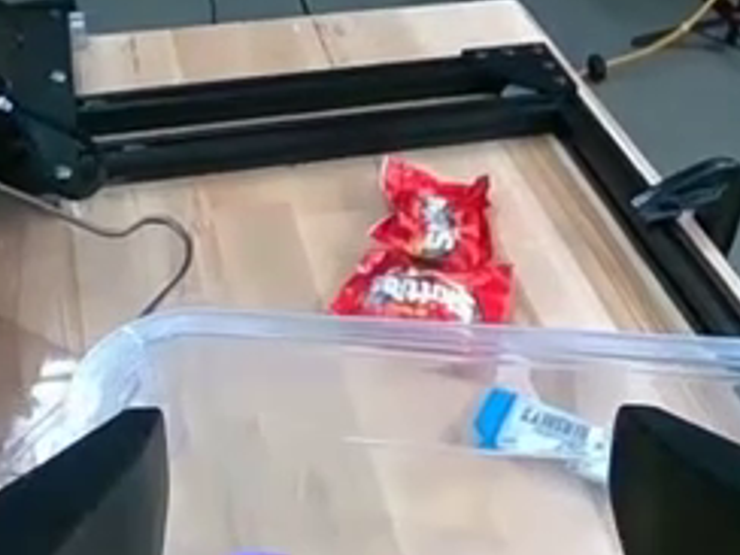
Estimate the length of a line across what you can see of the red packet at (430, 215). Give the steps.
True size: about 5.6 cm
Edges: (393, 207), (491, 228)
Apparent size = sqrt((491 - 393)^2 + (228 - 207)^2) = 100 px
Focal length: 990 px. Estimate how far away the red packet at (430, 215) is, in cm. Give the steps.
Distance from the camera = focal length * true size / apparent size = 990 * 5.6 / 100 = 55.4 cm
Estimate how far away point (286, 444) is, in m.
0.451
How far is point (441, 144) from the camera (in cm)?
62.4
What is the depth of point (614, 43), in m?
2.467
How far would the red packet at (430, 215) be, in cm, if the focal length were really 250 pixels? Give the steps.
Distance from the camera = focal length * true size / apparent size = 250 * 5.6 / 100 = 14.0 cm
